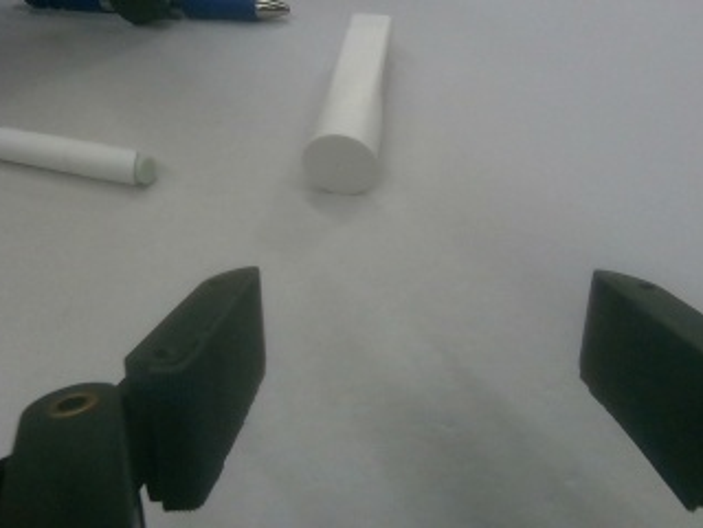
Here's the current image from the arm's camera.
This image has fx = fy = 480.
checking depth order, the spot at pixel (649,445) or the longer white stick near (25,144) nearer the camera? Answer in a sentence. That would be the spot at pixel (649,445).
Seen from the camera, which is farther off, the spot at pixel (603,507) or the short white cylinder near (354,100)? Answer in a sentence. The farther one is the short white cylinder near (354,100).
Distance of the spot at pixel (143,58) from the lens? Report lengths in cm. Tell me briefly. 22.7 centimeters or so.
please estimate depth for the spot at pixel (499,276)
Report lengths in cm. Tell me briefly. About 15.5 centimeters.
Please tell me the depth of the spot at pixel (537,137) as seen from the camera. Report lengths in cm. Tell me briefly. Roughly 18.9 centimeters from the viewpoint.
Distance, the longer white stick near (25,144) to the spot at pixel (143,58)? Report lengths in cm. Tell me briefly. Somewhere around 7.0 centimeters.
Depth to the spot at pixel (339,388), please. Report lengths in cm. Tell me briefly. 13.7 centimeters from the camera.
What's the range from the camera to the spot at pixel (310,355)? Report lengths in cm. Answer in a sentence. The camera is 14.3 centimeters from the spot at pixel (310,355).
